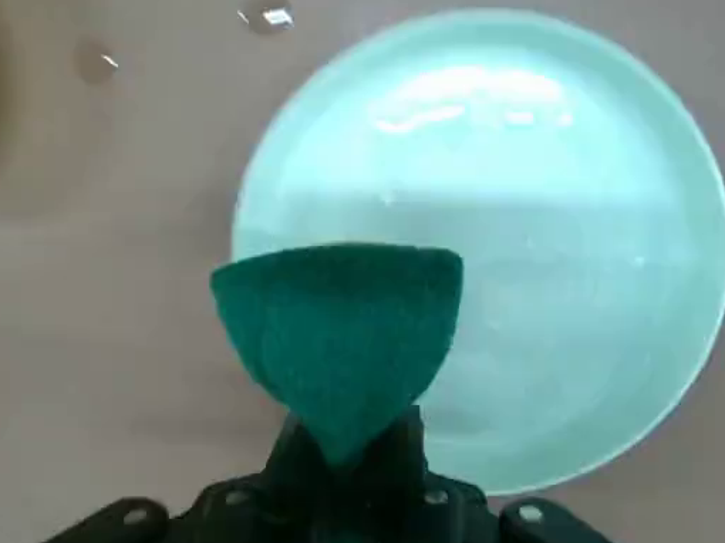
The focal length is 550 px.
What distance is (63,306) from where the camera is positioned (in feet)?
0.82

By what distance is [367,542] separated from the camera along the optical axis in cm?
11.2

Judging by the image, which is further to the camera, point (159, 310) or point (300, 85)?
point (159, 310)

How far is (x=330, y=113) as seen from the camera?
20.7 cm

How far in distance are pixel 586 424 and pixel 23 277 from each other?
0.25 meters

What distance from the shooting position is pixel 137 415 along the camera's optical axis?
0.26m

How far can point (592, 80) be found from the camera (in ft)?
0.63

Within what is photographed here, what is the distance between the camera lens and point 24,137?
23.5 centimetres

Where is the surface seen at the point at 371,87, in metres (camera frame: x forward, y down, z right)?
(0.204, -0.069, 0.004)

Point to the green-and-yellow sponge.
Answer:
(343, 323)

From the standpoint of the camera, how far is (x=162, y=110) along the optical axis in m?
0.23

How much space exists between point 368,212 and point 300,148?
36mm

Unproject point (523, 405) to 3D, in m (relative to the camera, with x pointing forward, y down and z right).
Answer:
(0.229, 0.056, 0.068)

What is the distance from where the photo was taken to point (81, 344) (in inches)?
10.00

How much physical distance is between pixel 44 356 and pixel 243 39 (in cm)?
16.9

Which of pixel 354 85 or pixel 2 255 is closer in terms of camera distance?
pixel 354 85

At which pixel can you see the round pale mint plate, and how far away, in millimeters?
[597,270], 214 millimeters

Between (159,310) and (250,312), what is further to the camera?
(159,310)

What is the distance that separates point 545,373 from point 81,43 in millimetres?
231
